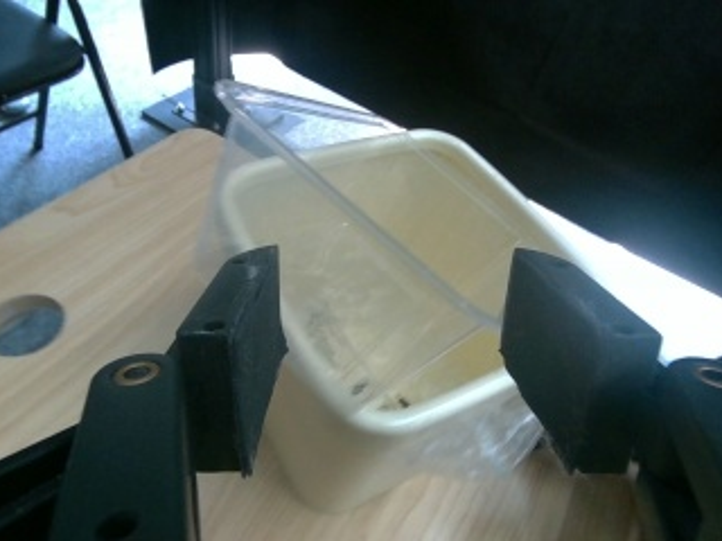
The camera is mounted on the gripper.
**Question:** 10 cm: is the tub at 357,449 farther than that from the camera?
**Answer:** yes

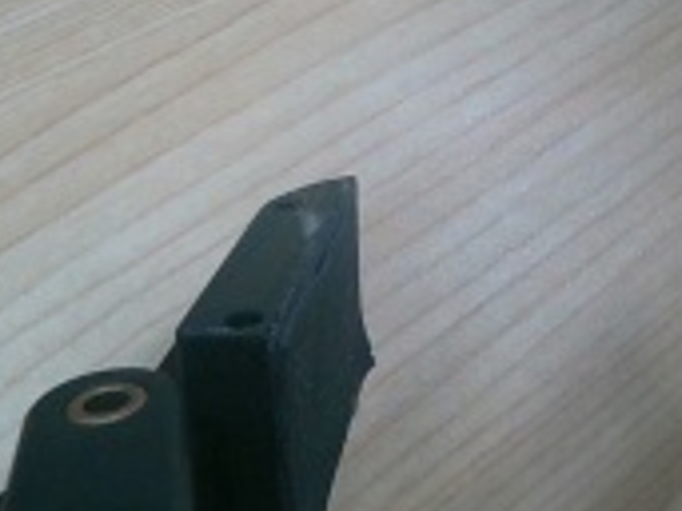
**Question:** 23 cm: is the surface at 185,61 farther than that from the camera?
**Answer:** no

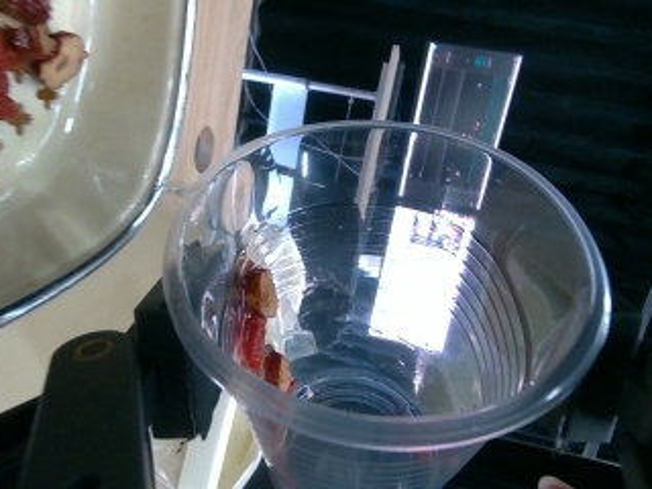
**Question:** 20 cm: is the surface at 35,76 farther than that from the camera?
**Answer:** no

